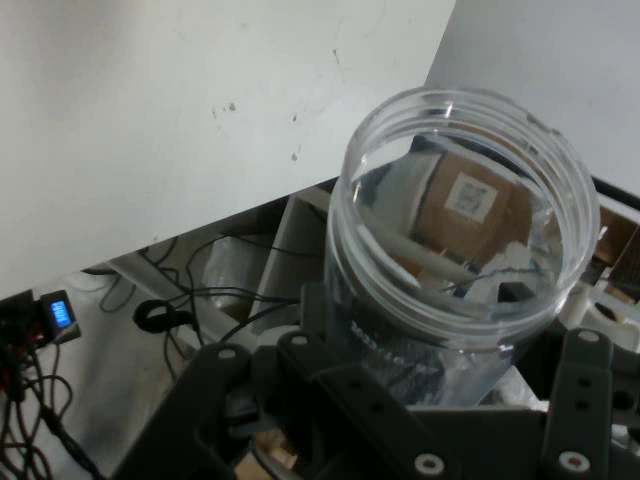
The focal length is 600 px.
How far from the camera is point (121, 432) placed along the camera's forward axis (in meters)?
1.763

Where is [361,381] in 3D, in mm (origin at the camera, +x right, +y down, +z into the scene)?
(8, 27, 116)

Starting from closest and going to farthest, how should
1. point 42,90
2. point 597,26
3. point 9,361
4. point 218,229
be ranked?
point 42,90, point 9,361, point 597,26, point 218,229

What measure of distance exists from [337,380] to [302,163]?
504mm

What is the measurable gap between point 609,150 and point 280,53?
0.758 meters

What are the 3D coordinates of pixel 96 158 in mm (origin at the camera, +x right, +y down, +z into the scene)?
(-138, -50, 375)

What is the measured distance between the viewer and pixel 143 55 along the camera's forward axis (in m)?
0.366

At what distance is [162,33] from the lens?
371 millimetres

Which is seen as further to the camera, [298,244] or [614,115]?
[298,244]

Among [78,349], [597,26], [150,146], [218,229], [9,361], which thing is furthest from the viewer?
[218,229]

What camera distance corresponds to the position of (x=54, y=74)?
1.055 ft

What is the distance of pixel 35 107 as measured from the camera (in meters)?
0.322

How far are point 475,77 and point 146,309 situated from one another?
721 millimetres

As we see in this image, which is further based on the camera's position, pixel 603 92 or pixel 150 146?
pixel 603 92

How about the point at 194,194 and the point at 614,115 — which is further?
the point at 614,115

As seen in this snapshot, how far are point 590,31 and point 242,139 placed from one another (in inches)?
29.46

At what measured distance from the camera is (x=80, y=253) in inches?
15.92

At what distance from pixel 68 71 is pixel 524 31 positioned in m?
0.905

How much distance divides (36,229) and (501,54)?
0.925 metres

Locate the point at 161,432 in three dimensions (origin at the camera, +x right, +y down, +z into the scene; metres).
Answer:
(-0.029, 0.035, 0.109)

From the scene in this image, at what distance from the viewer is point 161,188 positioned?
1.448 ft

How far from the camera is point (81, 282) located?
127.8cm

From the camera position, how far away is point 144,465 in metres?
0.100
